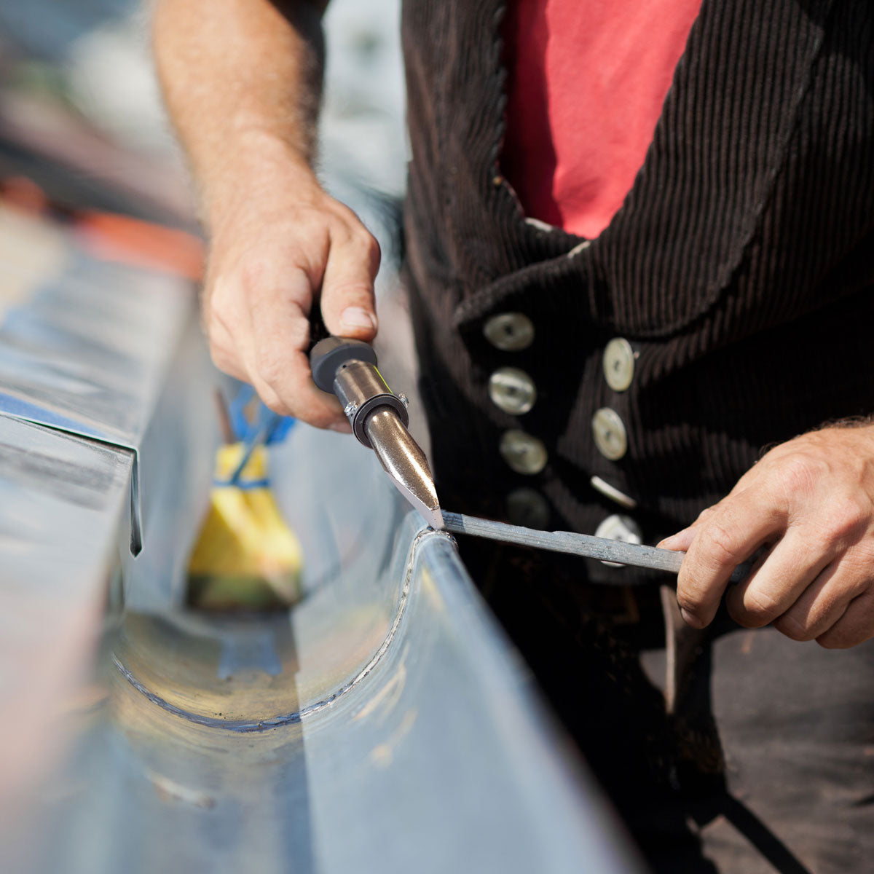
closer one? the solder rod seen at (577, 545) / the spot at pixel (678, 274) solder rod seen at (577, 545)
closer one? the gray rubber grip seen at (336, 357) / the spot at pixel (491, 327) gray rubber grip seen at (336, 357)
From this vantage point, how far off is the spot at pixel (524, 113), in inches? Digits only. 25.7
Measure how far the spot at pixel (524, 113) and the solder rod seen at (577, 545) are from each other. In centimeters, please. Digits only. 29.0
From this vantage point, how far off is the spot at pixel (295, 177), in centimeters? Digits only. 68.2
